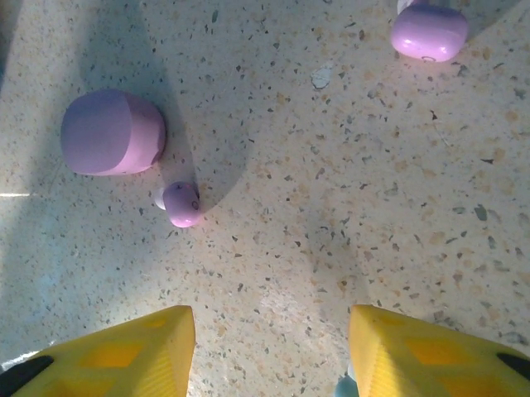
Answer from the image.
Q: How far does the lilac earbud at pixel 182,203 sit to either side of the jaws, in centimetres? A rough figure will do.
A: Left: 4 cm
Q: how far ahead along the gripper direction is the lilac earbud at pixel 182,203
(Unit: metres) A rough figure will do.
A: Approx. 0.06 m
